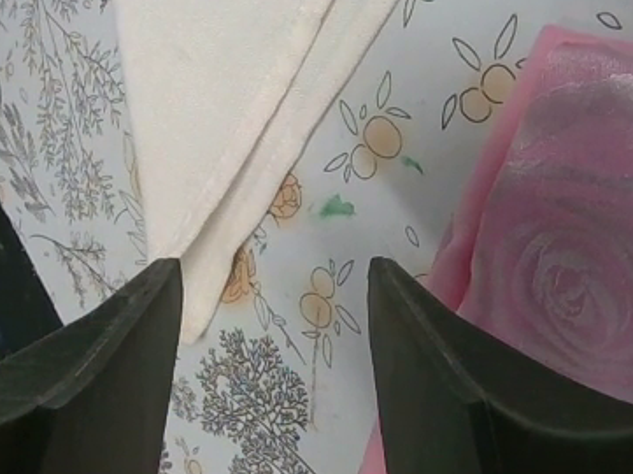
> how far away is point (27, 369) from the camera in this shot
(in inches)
about 3.4 inches
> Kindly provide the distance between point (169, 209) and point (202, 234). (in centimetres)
about 1.9 centimetres
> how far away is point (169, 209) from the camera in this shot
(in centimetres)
about 25.8 centimetres
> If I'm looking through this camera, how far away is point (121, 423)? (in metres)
about 0.096 metres
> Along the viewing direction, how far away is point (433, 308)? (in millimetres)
about 113 millimetres
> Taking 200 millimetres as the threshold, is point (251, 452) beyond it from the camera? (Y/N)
Y
